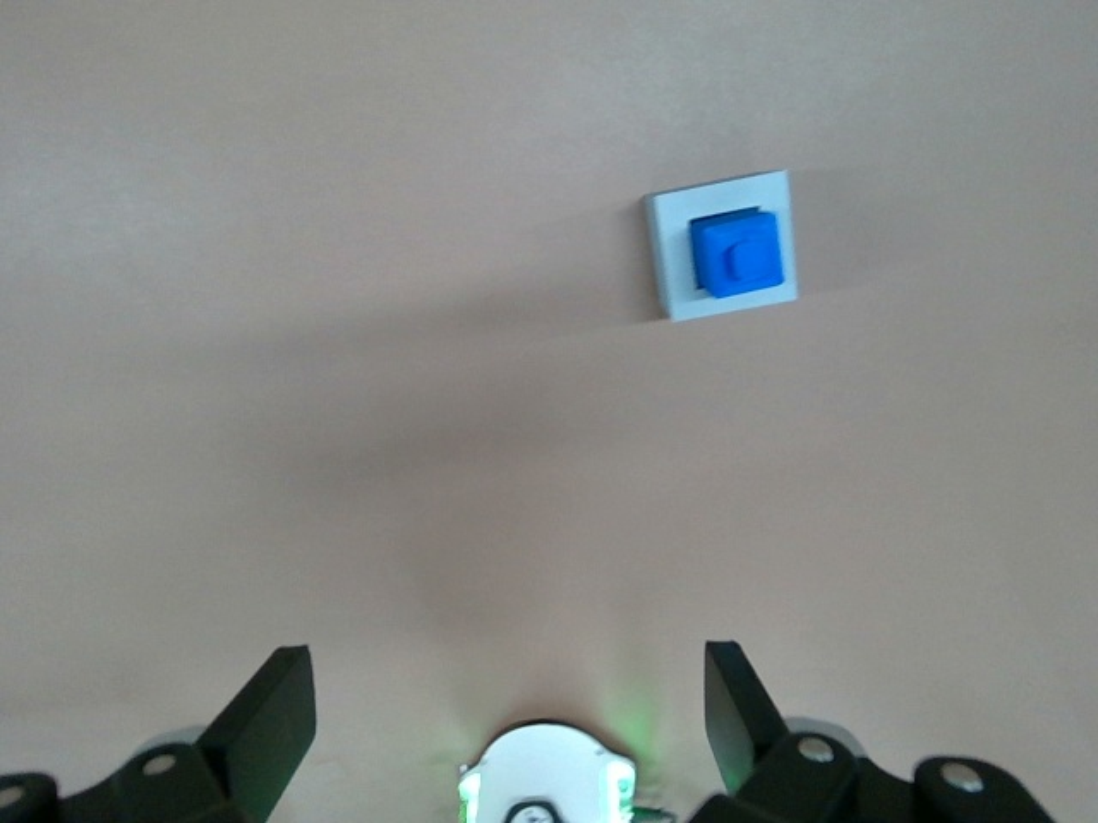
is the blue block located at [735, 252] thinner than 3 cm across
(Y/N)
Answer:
N
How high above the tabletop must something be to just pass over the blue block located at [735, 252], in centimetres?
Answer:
about 13.4 cm
